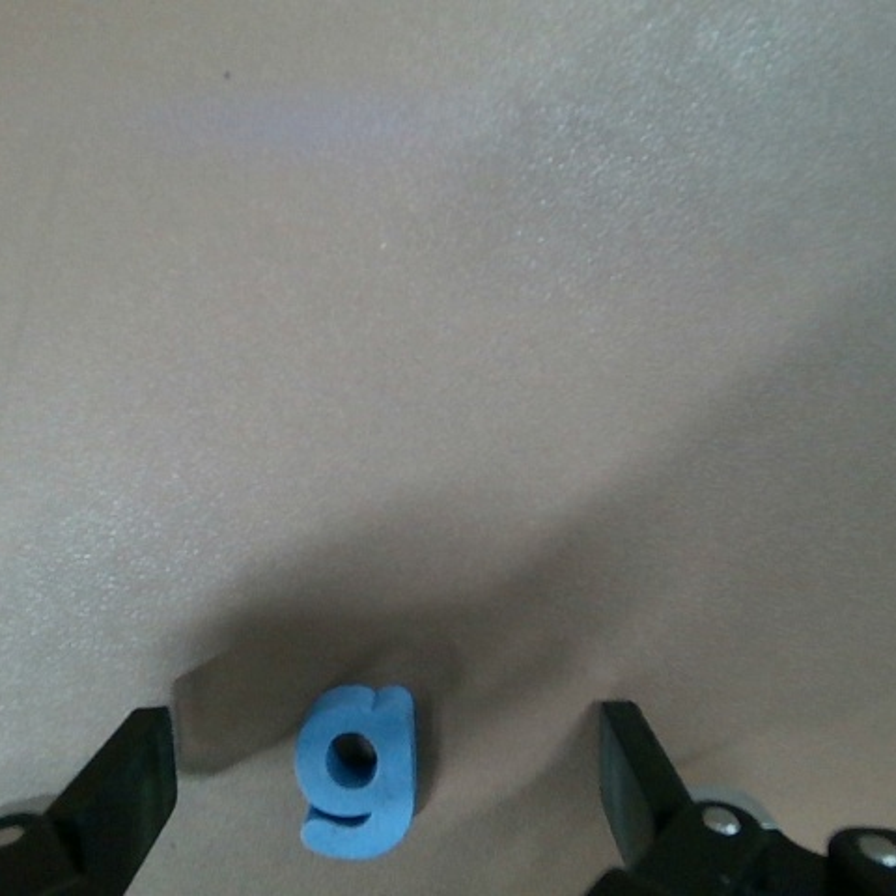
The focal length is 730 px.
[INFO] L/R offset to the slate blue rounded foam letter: 4 mm left
